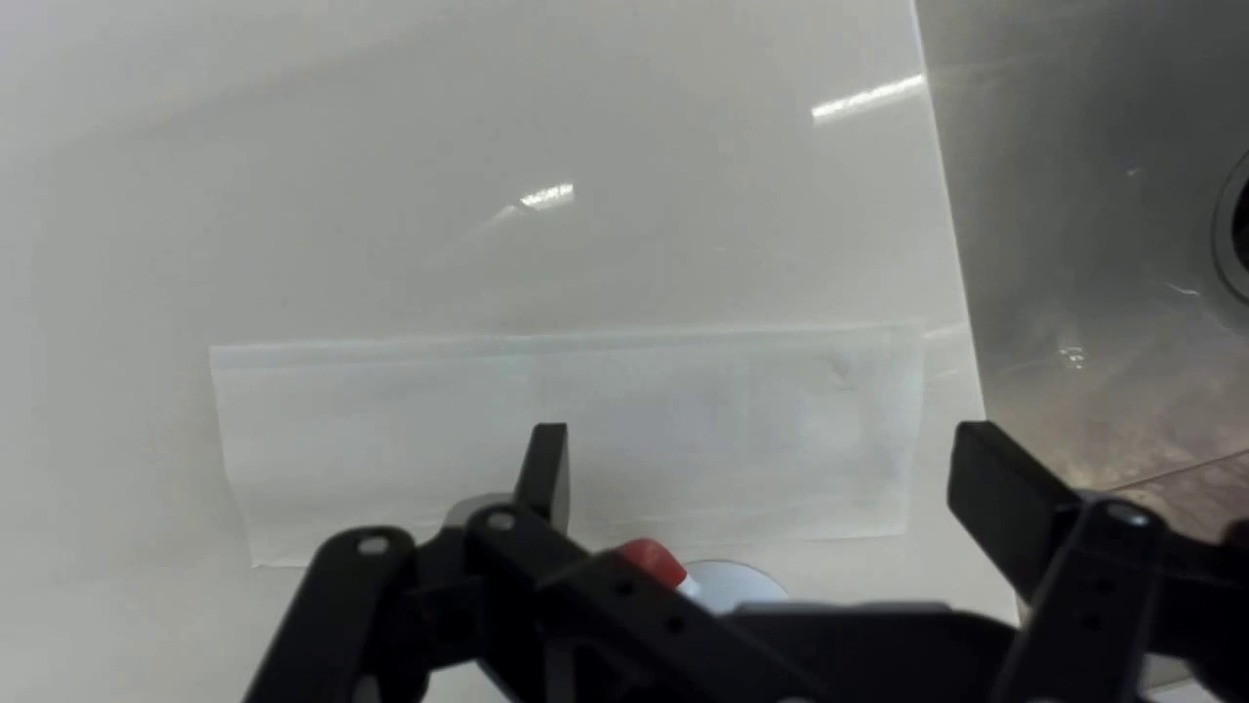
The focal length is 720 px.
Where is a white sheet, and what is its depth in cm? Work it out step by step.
Position in the image: (744, 431)
Edge pixels: (224, 457), (918, 424)
Span in the image = sqrt((918 - 224)^2 + (457 - 424)^2) = 695 px
Actual span ≈ 23.6 cm
Depth = focal length * actual span / span in the image = 720 * 23.6 / 695 = 24.4 cm
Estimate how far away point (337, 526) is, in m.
0.251
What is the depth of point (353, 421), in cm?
24.0
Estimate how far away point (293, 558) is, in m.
0.254
